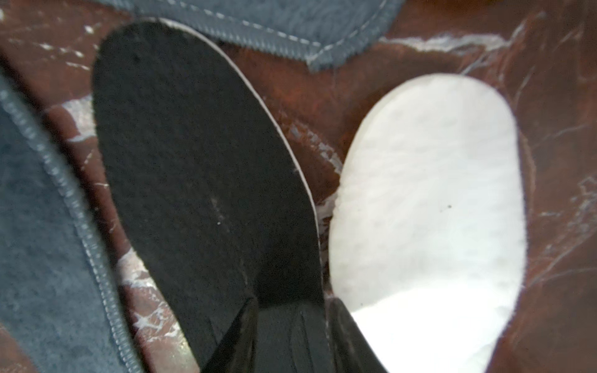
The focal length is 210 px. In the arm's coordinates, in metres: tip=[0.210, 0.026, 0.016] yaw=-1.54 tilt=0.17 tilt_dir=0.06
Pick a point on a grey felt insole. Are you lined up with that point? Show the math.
Grey felt insole: at (42, 226)
Going straight down, the gripper lands at: (292, 304)
Error right in the image ≈ -0.104 m
Error up in the image ≈ 0.035 m
Image right, in the arm's axes = (cos(yaw), sin(yaw)) = (cos(-1.54), sin(-1.54)) = (0.031, -1.000)
Image up, in the arm's axes = (-sin(yaw), cos(yaw)) = (1.000, 0.031)
Move = error right * image right + error up * image up = -0.104 * (0.031, -1.000) + 0.035 * (1.000, 0.031) = (0.032, 0.105) m
New position = tip + move = (0.210, 0.026) + (0.032, 0.105) = (0.242, 0.131) m
Length of the move = sqrt(0.032^2 + 0.105^2) = 0.110 m
Lined up (within 0.02 m)? 0.110 >= 0.02, so no
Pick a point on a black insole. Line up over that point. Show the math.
Black insole: at (194, 145)
Going straight down, the gripper lands at: (292, 304)
Error right in the image ≈ -0.037 m
Error up in the image ≈ 0.067 m
Image right, in the arm's axes = (cos(yaw), sin(yaw)) = (cos(-1.54), sin(-1.54)) = (0.031, -1.000)
Image up, in the arm's axes = (-sin(yaw), cos(yaw)) = (1.000, 0.031)
Move = error right * image right + error up * image up = -0.037 * (0.031, -1.000) + 0.067 * (1.000, 0.031) = (0.066, 0.039) m
New position = tip + move = (0.210, 0.026) + (0.066, 0.039) = (0.276, 0.065) m
Length of the move = sqrt(0.066^2 + 0.039^2) = 0.077 m
Lined up before moving (within 0.02 m)? 0.077 >= 0.02, so no
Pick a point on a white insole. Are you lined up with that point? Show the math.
White insole: at (429, 210)
Going straight down, the gripper lands at: (292, 304)
Error right in the image ≈ 0.054 m
Error up in the image ≈ 0.043 m
Image right, in the arm's axes = (cos(yaw), sin(yaw)) = (cos(-1.54), sin(-1.54)) = (0.031, -1.000)
Image up, in the arm's axes = (-sin(yaw), cos(yaw)) = (1.000, 0.031)
Move = error right * image right + error up * image up = 0.054 * (0.031, -1.000) + 0.043 * (1.000, 0.031) = (0.045, -0.053) m
New position = tip + move = (0.210, 0.026) + (0.045, -0.053) = (0.255, -0.027) m
Length of the move = sqrt(0.045^2 + (-0.053)^2) = 0.070 m
Lined up (within 0.02 m)? 0.070 >= 0.02, so no
